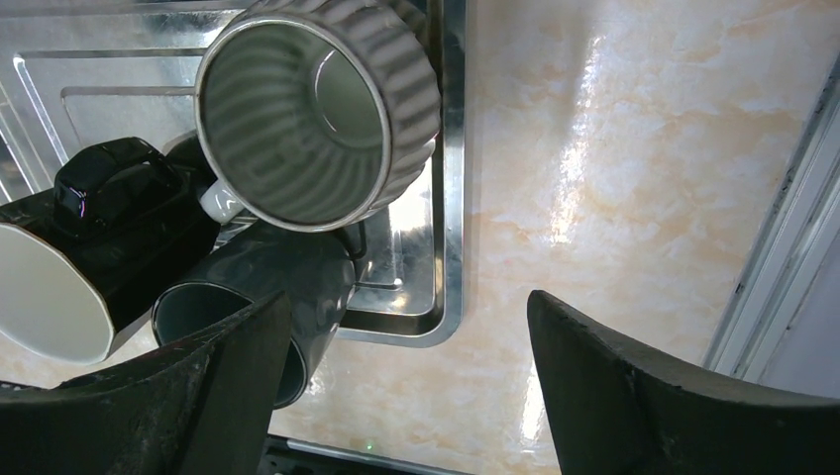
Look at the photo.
Looking at the image, is the ribbed grey mug located at (319,96) situated on the gripper's left or right?
[A] left
[B] right
-> [A] left
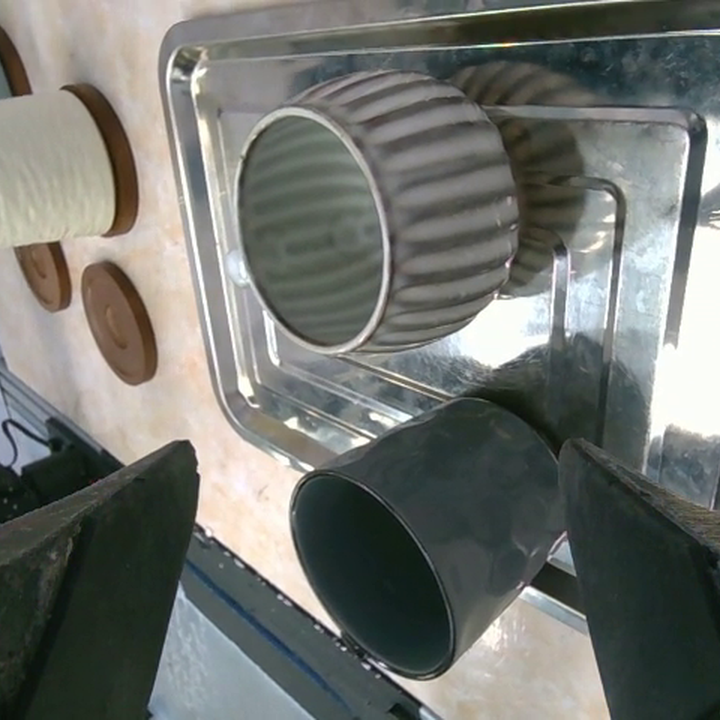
Looking at the image, is the reddish-brown coaster located at (87,93) situated on the gripper's left or right?
[A] left
[B] right
-> [A] left
